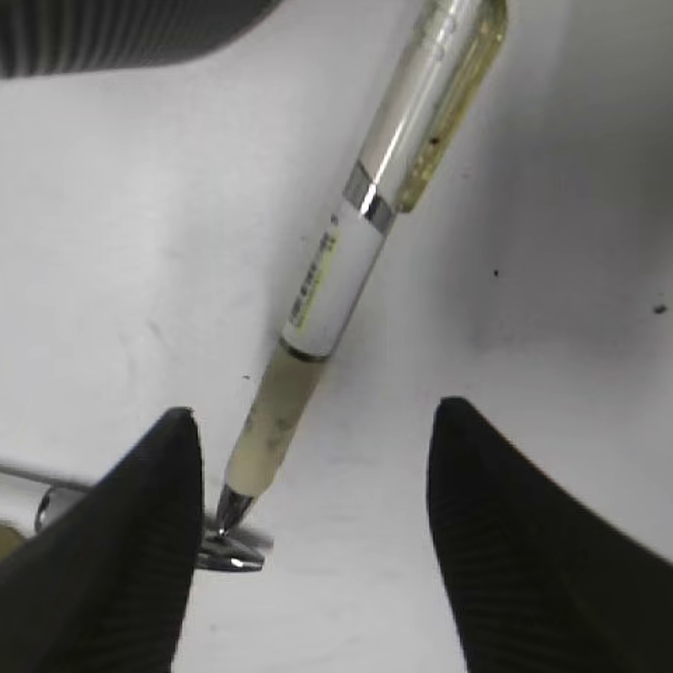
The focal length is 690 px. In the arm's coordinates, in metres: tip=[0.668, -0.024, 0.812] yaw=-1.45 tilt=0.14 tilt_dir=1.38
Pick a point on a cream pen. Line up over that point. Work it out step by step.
Cream pen: at (362, 267)
Going straight down, the gripper lands at: (334, 367)
Error right in the picture ≈ 0.006 m
Error up in the picture ≈ 0.023 m
Picture right, in the arm's axes = (cos(yaw), sin(yaw)) = (cos(-1.45), sin(-1.45)) = (0.121, -0.993)
Picture up, in the arm's axes = (-sin(yaw), cos(yaw)) = (0.993, 0.121)
Move = error right × picture right + error up × picture up = 0.006 × (0.121, -0.993) + 0.023 × (0.993, 0.121) = (0.024, -0.003) m
Target = tip + move = (0.668, -0.024) + (0.024, -0.003) = (0.692, -0.027) m
Length of the move = √(0.024² + (-0.003)²) = 0.024 m
Lined up before moving (within 0.02 m)? 0.024 ≥ 0.02, so no
